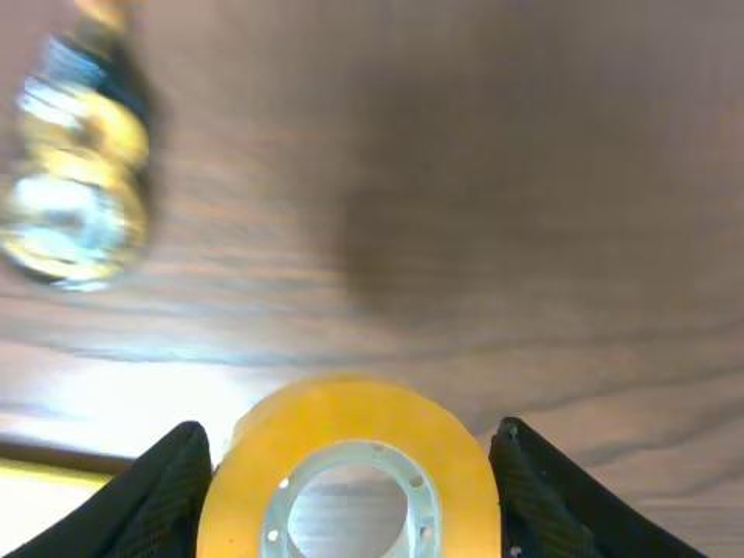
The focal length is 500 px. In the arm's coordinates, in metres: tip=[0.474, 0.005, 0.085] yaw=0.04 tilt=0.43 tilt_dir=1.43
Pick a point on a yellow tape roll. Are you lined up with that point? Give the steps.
Yellow tape roll: pixel (349, 411)
Going straight down, the gripper lands at: (323, 370)
Offset right in the picture ≈ 0.001 m
Offset up in the picture ≈ 0.013 m, ignoring height (the point only appears below the landing spot because of the viewpoint)
Picture right, in the arm's axes = (cos(yaw), sin(yaw)) = (cos(0.04), sin(0.04)) = (0.999, 0.040)
Picture up, in the arm's axes = (-sin(yaw), cos(yaw)) = (-0.040, 0.999)
Move = offset right * picture right + offset up * picture up = 0.001 * (0.999, 0.040) + 0.013 * (-0.040, 0.999) = (0.000, 0.013) m
New position = tip + move = (0.474, 0.005) + (0.000, 0.013) = (0.474, 0.018) m
Distance to move = sqrt(0.000^2 + 0.013^2) = 0.013 m
Lined up (within 0.02 m)? 0.013 < 0.02, so yes
